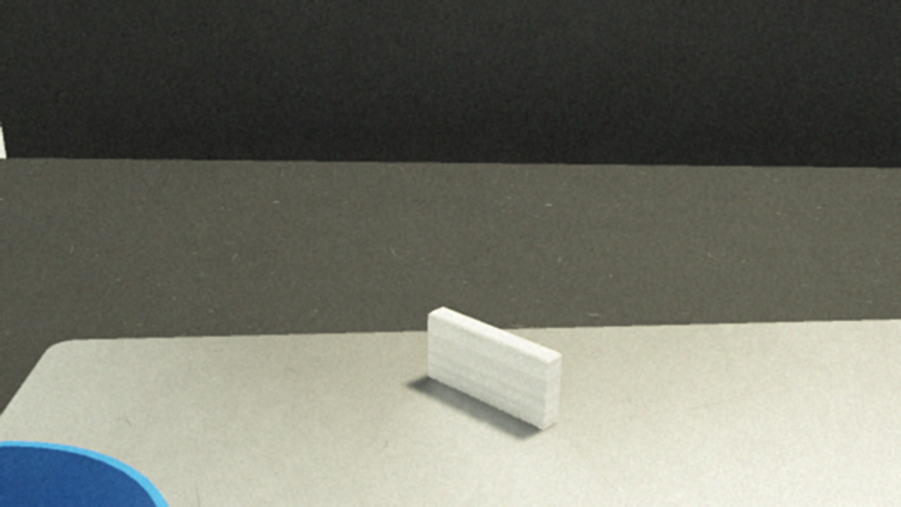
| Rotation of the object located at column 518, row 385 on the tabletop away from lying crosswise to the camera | 43 deg |
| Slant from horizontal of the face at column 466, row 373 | 90 deg |
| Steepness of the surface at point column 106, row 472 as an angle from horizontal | 89 deg |
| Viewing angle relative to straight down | 70 deg |
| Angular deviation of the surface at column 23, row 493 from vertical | 1 deg |
